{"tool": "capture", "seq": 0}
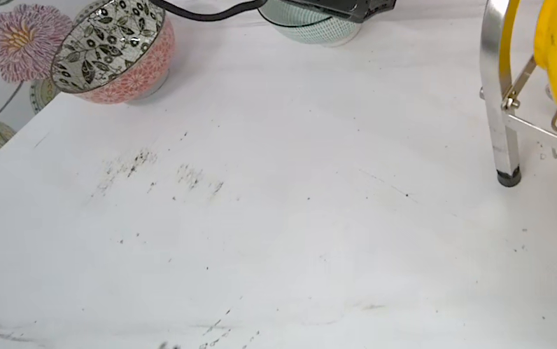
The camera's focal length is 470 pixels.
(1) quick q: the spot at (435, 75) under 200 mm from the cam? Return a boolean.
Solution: False
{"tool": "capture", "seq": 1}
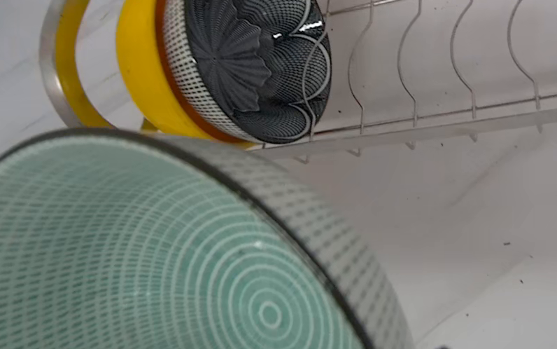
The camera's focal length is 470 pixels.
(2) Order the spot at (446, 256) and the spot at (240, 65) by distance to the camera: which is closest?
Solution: The spot at (446, 256).
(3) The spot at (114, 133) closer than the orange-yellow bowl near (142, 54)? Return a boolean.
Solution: True
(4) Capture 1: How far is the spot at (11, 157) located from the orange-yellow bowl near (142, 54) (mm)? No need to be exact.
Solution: About 151 mm.
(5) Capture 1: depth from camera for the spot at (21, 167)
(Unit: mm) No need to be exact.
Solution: About 110 mm.
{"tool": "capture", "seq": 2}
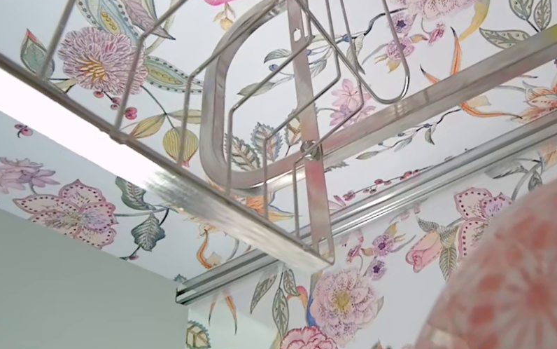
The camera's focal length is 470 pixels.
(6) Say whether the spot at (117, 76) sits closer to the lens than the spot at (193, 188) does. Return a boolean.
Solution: False
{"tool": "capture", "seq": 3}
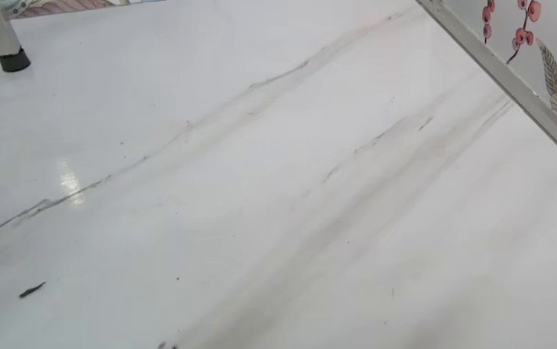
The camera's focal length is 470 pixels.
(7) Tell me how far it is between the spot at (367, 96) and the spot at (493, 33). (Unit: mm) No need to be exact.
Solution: About 197 mm.
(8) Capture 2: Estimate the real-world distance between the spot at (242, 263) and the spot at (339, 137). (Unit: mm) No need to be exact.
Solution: About 761 mm.
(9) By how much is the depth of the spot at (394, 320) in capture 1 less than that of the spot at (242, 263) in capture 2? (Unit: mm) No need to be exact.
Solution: 938 mm.
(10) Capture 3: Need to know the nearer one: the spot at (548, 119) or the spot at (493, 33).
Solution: The spot at (548, 119).
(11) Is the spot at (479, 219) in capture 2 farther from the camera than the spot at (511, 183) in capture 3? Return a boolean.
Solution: True
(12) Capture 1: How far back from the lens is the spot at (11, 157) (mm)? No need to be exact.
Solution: About 108 mm.
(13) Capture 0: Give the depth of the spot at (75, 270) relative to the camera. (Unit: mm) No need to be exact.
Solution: About 445 mm.
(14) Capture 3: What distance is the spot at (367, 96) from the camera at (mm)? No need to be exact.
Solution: About 322 mm.
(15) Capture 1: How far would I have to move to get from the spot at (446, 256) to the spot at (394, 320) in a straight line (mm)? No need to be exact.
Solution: About 209 mm.
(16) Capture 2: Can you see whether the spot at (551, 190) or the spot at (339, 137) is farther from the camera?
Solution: The spot at (339, 137).
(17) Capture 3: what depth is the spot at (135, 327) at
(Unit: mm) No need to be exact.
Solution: About 230 mm.
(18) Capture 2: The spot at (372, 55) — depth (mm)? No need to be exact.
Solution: About 618 mm.
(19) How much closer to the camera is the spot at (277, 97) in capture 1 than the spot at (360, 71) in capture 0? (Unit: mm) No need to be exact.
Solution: 96 mm.
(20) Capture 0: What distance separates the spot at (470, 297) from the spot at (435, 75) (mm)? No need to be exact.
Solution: About 172 mm.
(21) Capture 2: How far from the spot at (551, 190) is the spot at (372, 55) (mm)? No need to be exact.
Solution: About 582 mm.
